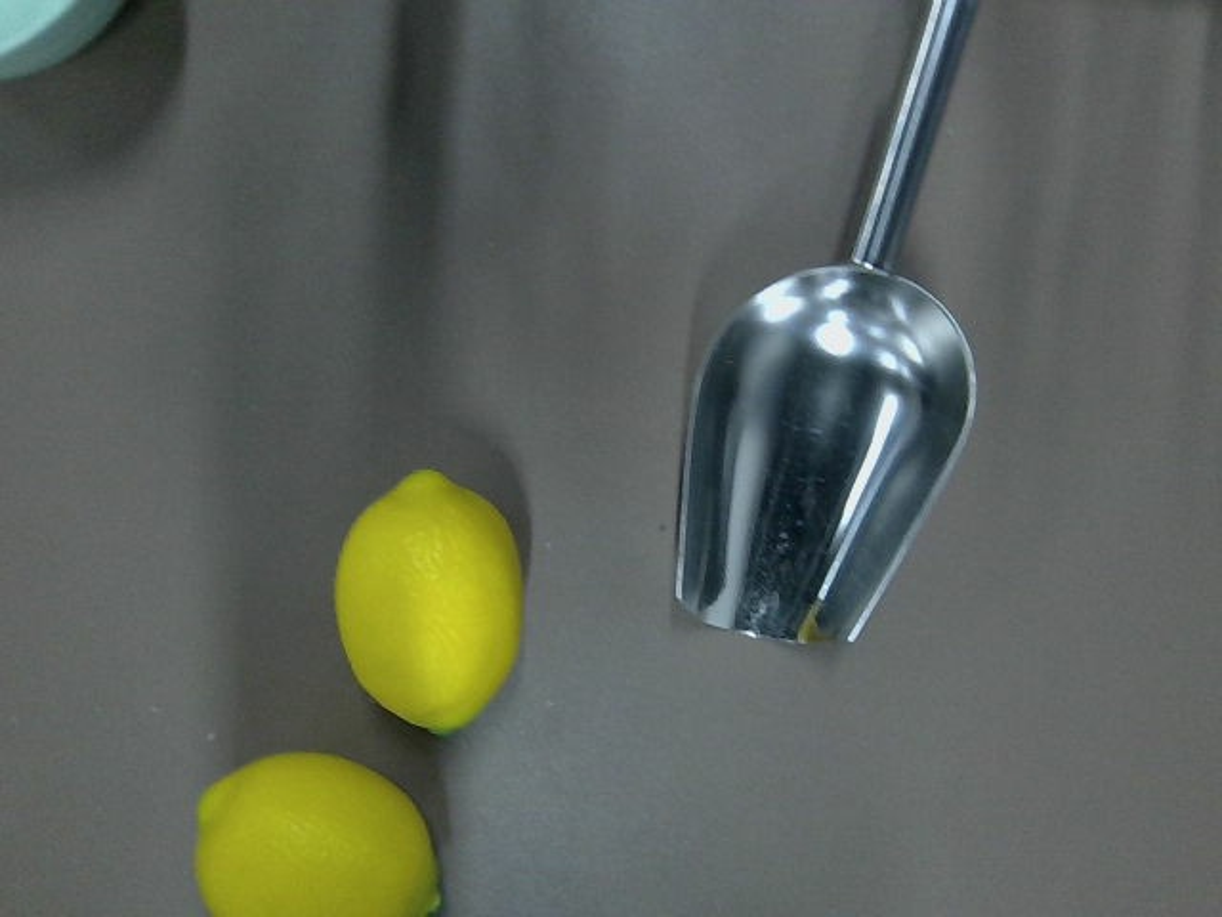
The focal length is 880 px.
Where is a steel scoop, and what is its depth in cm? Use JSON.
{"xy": [825, 480], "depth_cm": 32.2}
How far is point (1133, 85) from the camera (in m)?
0.343
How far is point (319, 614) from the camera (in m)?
0.348
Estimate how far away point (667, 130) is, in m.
0.339
